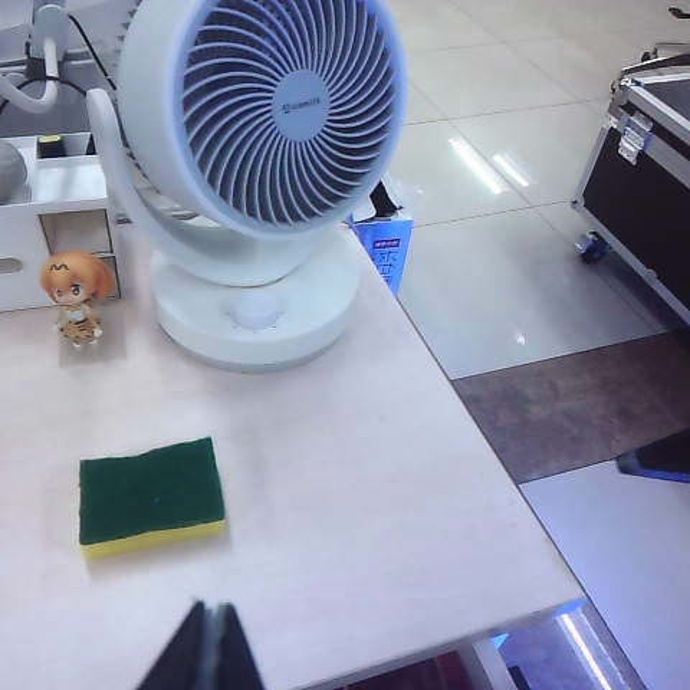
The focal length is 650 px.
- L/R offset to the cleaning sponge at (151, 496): Left: 8.5 centimeters
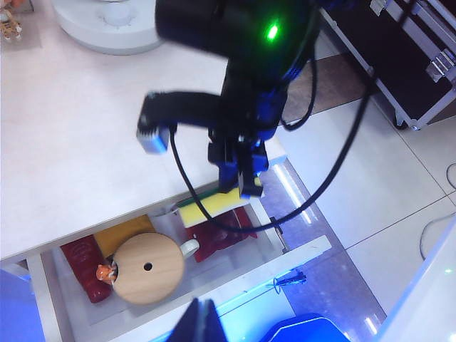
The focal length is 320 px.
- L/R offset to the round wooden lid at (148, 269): Left: 11.8 centimeters
